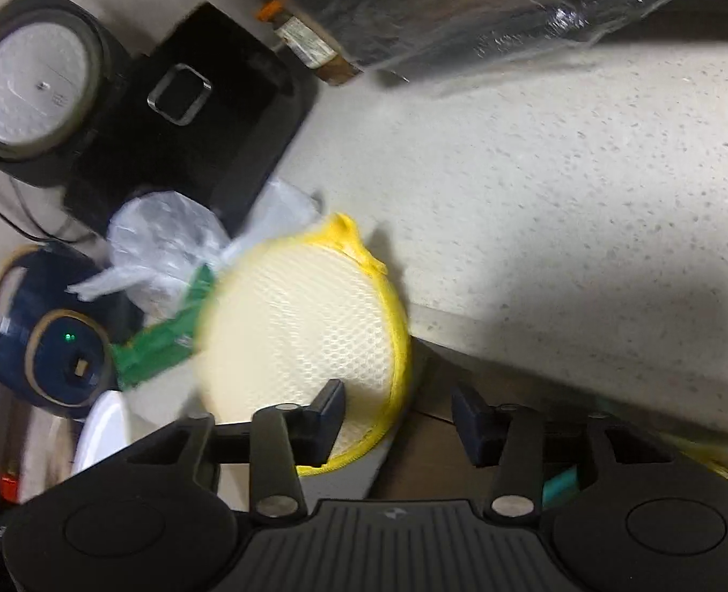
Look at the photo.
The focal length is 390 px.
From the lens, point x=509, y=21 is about 0.164 m away.
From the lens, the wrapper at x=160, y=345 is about 0.313 m away.
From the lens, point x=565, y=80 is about 0.176 m away.
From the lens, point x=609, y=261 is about 0.126 m away.
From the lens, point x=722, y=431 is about 0.075 m away.
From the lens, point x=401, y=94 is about 0.281 m away.
